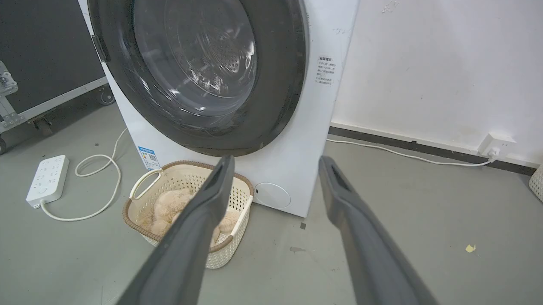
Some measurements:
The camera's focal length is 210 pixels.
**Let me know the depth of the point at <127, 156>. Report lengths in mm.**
885 mm.

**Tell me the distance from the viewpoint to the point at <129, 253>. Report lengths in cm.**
57 cm.

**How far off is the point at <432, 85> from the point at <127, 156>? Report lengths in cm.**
126 cm.

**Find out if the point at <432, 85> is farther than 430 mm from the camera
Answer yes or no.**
Yes.

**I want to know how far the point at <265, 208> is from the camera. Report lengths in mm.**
706 mm.

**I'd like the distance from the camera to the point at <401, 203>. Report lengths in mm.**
743 mm.

